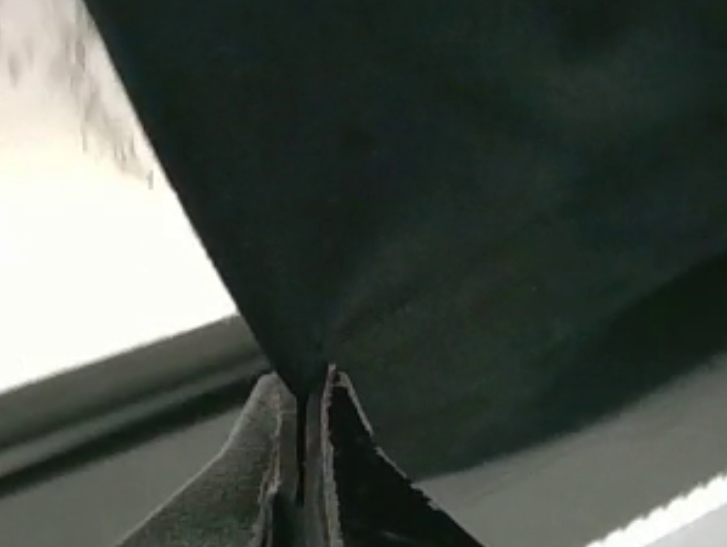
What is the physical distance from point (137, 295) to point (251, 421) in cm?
13.8

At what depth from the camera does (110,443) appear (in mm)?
259

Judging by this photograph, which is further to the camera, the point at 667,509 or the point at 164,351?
the point at 667,509

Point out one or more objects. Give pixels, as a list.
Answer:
- cloth (494, 59)

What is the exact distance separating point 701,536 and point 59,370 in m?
0.289

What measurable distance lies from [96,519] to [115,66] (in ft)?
0.409

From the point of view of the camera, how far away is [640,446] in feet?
1.208

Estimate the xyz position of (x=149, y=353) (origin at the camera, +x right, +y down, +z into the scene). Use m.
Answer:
(-0.058, 0.022, 0.256)

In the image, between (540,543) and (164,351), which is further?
(540,543)

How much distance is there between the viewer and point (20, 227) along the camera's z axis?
22.8 centimetres

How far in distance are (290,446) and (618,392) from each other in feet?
0.856

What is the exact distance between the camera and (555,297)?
301 millimetres

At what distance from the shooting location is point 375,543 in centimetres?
8.3

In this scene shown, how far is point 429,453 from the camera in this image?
30.5 centimetres

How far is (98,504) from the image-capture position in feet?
0.853

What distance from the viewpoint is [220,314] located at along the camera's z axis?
263mm

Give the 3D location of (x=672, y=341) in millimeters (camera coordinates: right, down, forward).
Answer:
(113, 25, 357)

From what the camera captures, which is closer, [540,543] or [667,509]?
[540,543]
